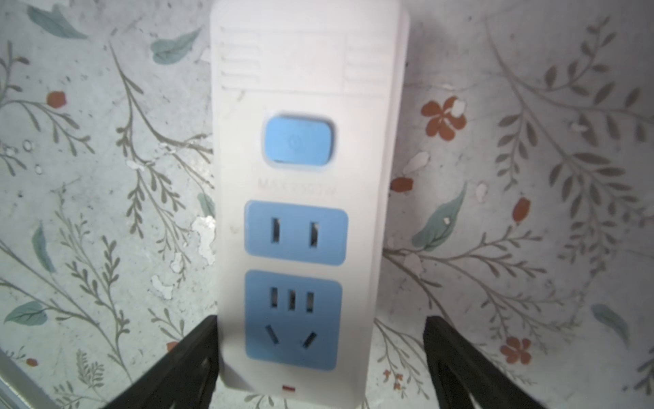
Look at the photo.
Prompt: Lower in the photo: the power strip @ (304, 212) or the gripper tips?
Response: The gripper tips

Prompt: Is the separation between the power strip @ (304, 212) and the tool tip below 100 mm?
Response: Yes

